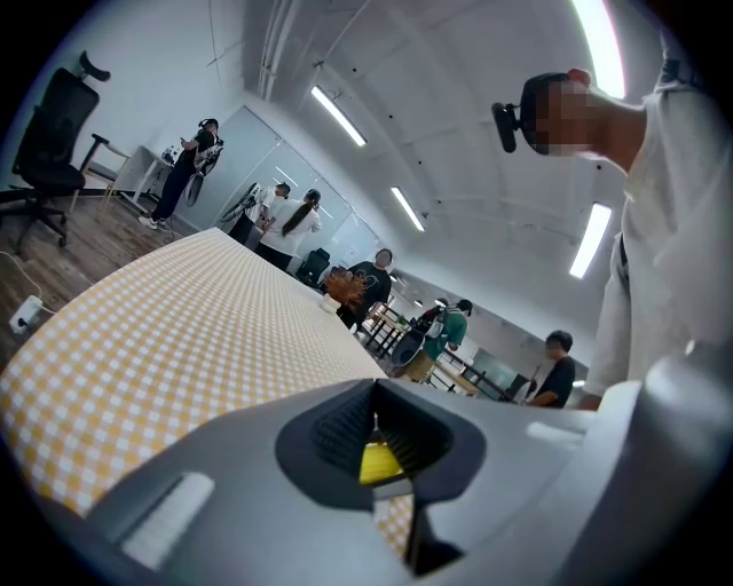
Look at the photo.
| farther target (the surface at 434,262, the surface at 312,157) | The surface at 434,262 |
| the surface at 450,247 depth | 430 cm |
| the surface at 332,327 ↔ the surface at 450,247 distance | 445 cm |
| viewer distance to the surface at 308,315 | 70 cm |
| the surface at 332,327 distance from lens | 77 cm |
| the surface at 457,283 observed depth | 382 cm |
